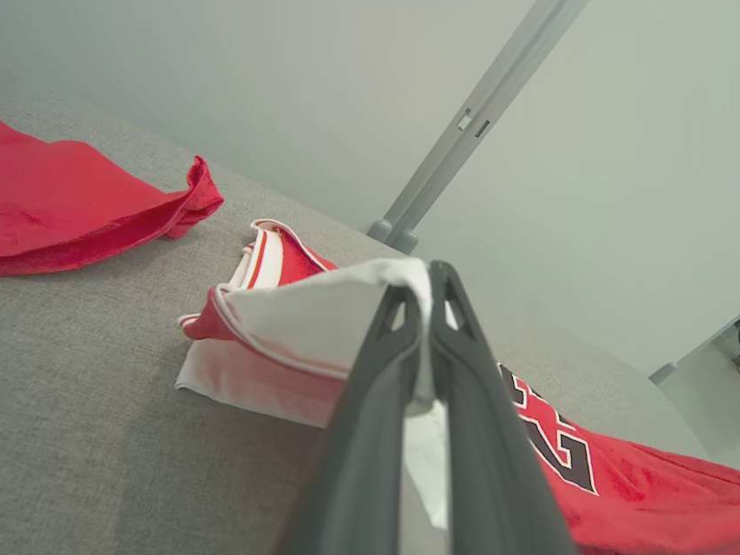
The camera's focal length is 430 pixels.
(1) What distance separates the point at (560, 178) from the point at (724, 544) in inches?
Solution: 23.9 in
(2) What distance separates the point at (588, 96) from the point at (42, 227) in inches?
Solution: 27.1 in
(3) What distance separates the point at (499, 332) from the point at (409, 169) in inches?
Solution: 13.5 in
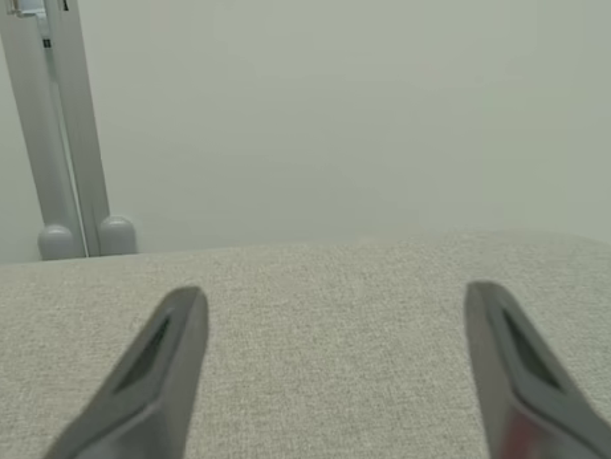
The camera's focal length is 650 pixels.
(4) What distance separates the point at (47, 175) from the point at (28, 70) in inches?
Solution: 3.7 in
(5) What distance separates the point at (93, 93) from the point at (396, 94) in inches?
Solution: 10.9 in
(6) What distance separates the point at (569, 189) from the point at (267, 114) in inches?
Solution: 13.3 in
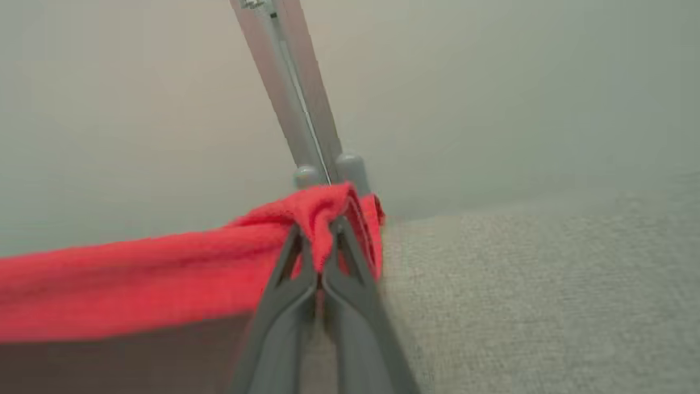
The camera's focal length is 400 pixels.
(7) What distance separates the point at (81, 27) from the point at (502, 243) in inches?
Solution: 18.4 in
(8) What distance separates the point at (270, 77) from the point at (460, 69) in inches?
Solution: 8.5 in
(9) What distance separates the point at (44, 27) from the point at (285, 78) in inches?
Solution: 10.8 in
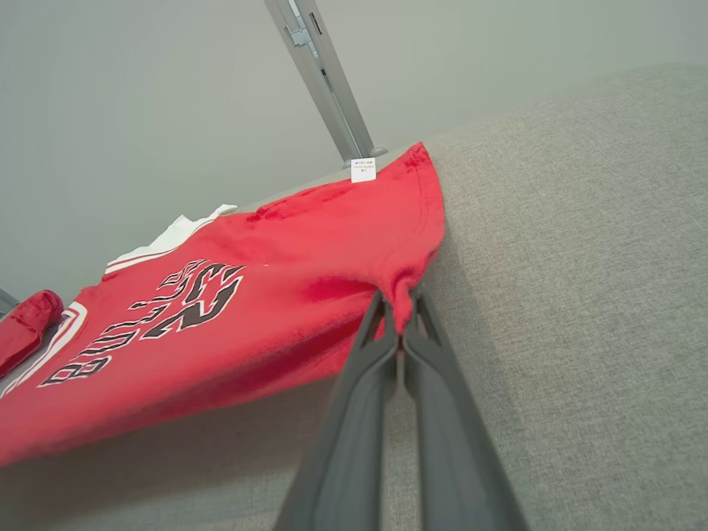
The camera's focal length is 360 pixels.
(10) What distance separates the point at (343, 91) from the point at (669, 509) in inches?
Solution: 27.4 in
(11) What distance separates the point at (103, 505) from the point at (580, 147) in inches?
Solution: 17.0 in
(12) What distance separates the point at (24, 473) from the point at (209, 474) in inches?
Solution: 6.8 in
